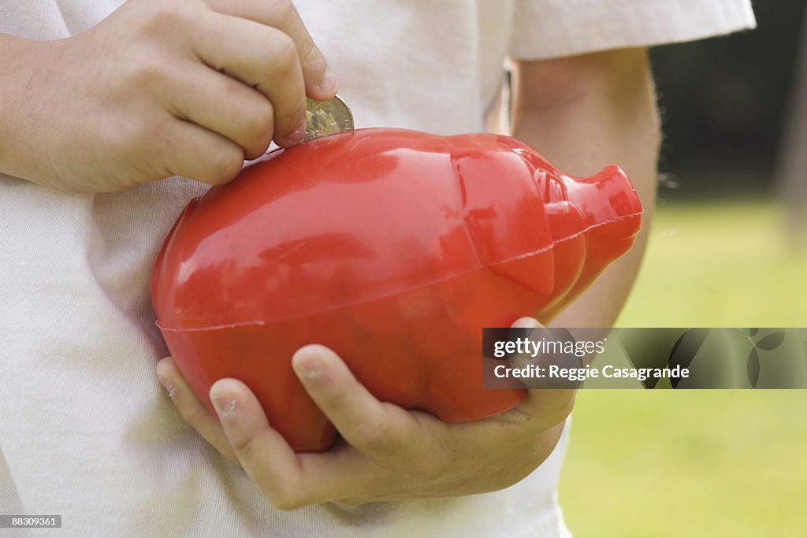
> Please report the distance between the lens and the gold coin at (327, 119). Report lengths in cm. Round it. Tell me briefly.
About 52 cm.
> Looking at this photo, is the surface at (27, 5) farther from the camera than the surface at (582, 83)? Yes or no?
no
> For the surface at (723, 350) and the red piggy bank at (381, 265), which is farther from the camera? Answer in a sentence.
I'd go with the surface at (723, 350).
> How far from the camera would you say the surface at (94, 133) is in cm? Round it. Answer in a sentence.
It's 46 cm away.
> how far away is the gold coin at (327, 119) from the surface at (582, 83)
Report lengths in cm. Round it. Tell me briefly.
Around 19 cm, point to point.
